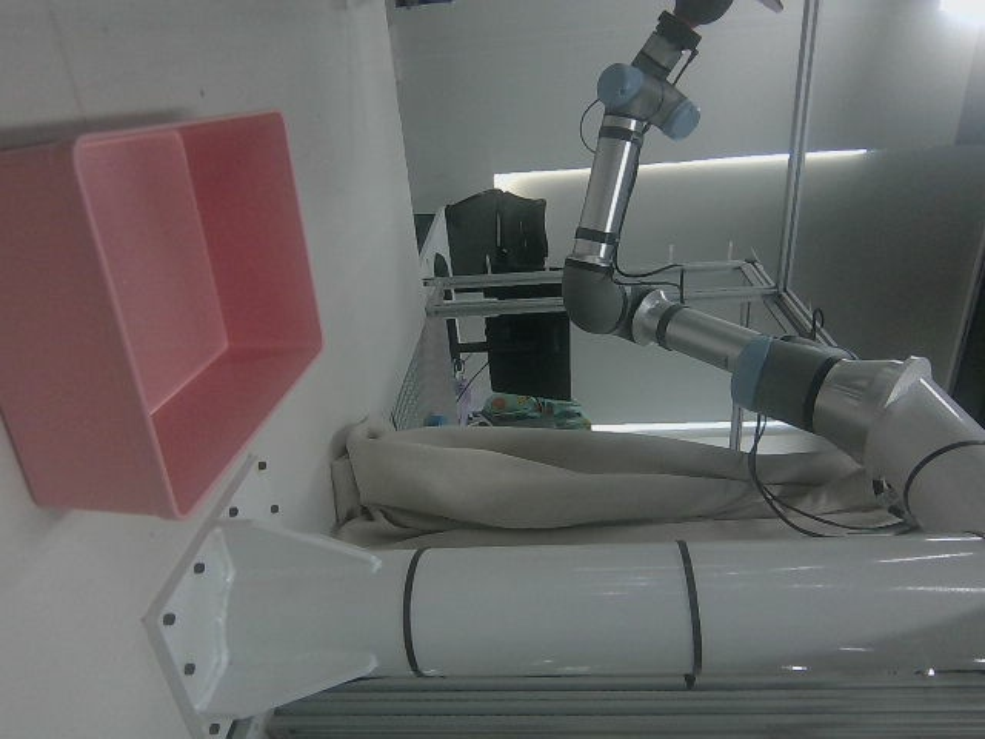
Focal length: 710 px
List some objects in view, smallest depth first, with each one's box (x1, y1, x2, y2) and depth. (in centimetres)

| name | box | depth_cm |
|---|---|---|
| pink plastic bin | [0, 112, 322, 517] | 61.9 |
| beige cloth | [332, 420, 885, 548] | 102.9 |
| metal frame | [776, 0, 820, 293] | 157.2 |
| metal frame | [423, 260, 777, 319] | 207.3 |

